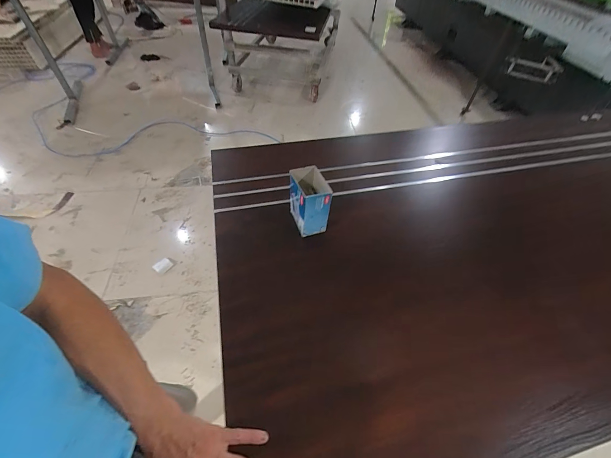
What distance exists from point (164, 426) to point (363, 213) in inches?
21.86

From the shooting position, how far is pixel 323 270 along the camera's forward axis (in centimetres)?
57.4

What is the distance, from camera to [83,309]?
12.87 inches

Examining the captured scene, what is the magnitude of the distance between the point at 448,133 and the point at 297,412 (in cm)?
91.1

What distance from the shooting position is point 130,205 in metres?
1.894

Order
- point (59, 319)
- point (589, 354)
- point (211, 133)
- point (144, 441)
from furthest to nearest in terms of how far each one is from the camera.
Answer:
point (211, 133), point (589, 354), point (144, 441), point (59, 319)

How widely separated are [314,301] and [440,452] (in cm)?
28.0

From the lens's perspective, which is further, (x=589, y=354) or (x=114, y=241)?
(x=114, y=241)

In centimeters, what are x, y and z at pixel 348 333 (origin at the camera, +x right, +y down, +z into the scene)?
(7.7, 18.5, 49.1)

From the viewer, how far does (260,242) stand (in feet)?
2.033

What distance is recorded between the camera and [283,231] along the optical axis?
0.643 meters

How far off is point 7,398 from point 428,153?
99.7 centimetres

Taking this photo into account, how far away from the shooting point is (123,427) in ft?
1.091

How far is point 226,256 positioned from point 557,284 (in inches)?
27.40

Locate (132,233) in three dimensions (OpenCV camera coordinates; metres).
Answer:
(-1.058, 0.026, 1.694)

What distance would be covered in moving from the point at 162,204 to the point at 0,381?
5.910 feet

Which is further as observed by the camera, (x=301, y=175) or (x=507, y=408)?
(x=301, y=175)

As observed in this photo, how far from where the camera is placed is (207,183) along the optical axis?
2068 millimetres

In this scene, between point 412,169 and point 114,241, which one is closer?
point 412,169

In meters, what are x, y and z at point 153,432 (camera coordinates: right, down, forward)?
(-0.192, 0.258, 0.350)

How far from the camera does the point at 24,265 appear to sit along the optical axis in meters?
0.280

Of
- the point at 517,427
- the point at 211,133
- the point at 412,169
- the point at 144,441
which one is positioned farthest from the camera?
the point at 211,133

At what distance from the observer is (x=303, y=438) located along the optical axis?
387 millimetres
